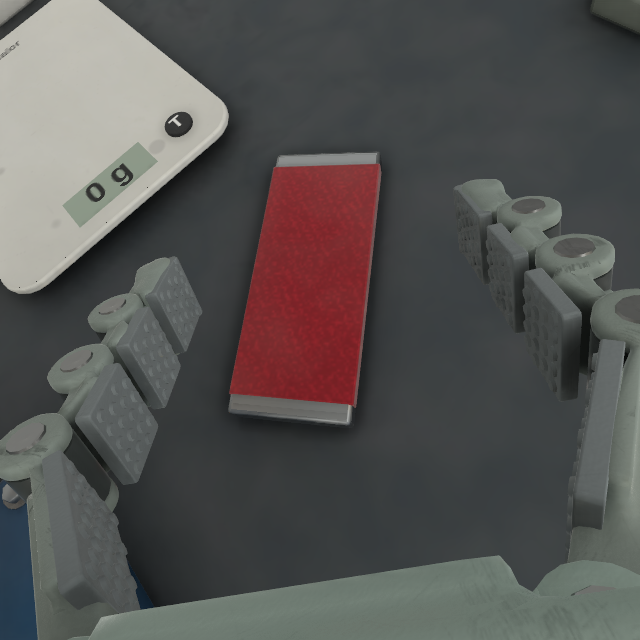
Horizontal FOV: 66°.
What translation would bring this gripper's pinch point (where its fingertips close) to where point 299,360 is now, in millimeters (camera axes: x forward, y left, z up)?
(85, 10, -34)

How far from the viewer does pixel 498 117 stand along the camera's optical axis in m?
0.274

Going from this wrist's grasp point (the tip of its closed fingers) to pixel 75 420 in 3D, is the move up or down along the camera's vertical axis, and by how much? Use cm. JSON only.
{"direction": "down", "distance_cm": 3.6}

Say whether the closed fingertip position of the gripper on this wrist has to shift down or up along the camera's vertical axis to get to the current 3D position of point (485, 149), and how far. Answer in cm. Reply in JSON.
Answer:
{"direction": "up", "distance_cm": 7.8}

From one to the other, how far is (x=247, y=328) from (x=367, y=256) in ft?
0.230

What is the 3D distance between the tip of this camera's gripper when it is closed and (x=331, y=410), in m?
0.092

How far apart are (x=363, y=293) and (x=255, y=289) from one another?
0.185 ft

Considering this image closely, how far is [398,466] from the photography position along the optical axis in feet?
0.717

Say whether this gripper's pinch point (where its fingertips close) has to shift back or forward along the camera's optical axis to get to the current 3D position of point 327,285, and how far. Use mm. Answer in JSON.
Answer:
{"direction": "forward", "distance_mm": 96}

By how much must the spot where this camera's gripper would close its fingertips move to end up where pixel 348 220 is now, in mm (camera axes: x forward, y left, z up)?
(107, -15, 37)

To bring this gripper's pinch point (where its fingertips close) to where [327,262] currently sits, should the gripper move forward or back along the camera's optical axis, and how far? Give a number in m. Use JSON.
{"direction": "forward", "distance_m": 0.101}

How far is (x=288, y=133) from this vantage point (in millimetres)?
303

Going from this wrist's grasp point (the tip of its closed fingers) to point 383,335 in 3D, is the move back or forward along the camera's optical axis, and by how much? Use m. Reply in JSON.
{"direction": "forward", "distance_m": 0.093}

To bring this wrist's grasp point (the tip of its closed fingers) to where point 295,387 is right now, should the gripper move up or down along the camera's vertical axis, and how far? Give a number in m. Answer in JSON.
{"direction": "down", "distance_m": 0.047}

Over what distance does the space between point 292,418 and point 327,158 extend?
145 mm

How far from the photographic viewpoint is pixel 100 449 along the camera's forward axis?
10.4 centimetres

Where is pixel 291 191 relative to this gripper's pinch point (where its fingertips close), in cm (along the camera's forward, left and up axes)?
(12.2, 1.6, 5.6)

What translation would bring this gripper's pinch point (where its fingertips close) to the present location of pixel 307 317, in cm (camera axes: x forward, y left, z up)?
(9.2, 0.6, -1.4)

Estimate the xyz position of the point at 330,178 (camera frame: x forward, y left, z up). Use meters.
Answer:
(0.268, -0.006, 0.077)

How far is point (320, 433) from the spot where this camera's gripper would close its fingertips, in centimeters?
10.7
